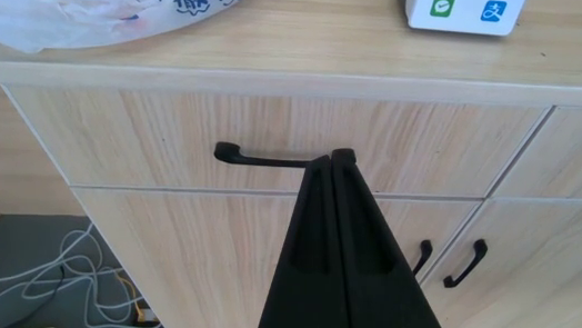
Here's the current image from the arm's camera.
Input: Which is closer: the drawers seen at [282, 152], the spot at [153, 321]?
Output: the drawers seen at [282, 152]
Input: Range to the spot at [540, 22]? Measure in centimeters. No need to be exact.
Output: 34 centimeters
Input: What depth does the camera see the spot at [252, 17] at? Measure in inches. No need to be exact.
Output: 13 inches
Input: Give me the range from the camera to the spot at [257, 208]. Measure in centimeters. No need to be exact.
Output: 40 centimeters
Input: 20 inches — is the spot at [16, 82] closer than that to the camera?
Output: yes
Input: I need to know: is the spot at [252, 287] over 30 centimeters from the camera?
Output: yes
